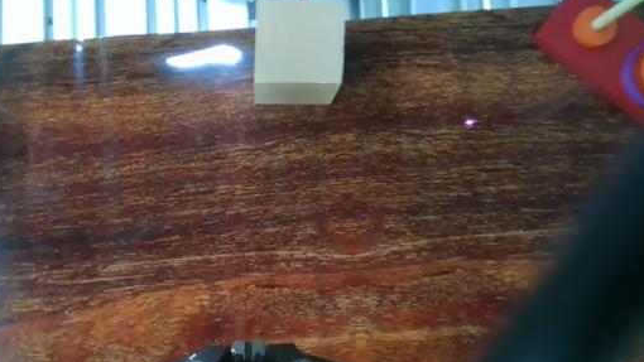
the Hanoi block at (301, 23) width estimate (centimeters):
5.8
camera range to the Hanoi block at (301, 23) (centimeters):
38.2
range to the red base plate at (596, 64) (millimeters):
432
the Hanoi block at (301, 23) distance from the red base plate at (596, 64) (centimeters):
23.2
